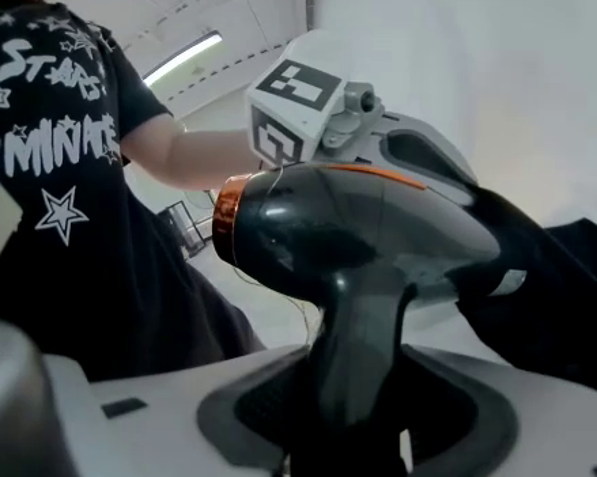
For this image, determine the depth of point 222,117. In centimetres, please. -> The depth is 306.5 cm.
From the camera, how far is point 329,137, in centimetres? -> About 14.2 cm from the camera.
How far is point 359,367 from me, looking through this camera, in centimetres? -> Close to 7.7 cm.
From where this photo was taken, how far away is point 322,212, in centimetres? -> Around 9.5 cm.
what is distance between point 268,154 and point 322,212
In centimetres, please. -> Straight line: 10.9 cm.
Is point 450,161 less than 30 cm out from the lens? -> Yes.
